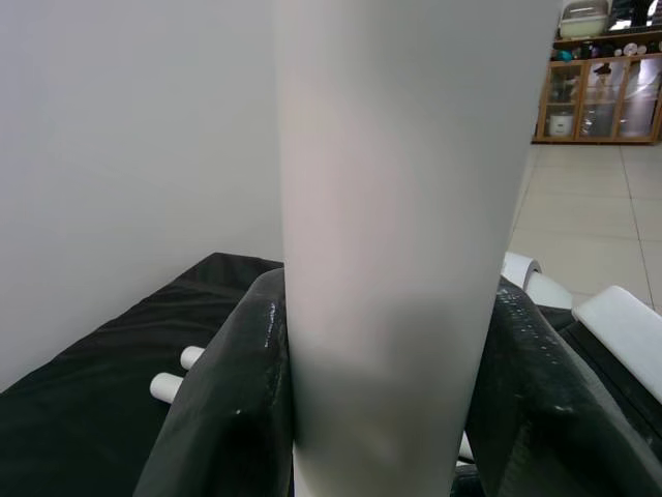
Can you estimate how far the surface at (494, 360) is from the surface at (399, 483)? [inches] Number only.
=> 1.1
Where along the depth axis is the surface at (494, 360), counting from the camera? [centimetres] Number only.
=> 6.6
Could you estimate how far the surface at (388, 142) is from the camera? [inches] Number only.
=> 2.0
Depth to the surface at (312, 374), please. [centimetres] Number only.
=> 6.6
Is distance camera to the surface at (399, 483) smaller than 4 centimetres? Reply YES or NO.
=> NO
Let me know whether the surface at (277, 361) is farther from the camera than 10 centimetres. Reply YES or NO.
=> NO
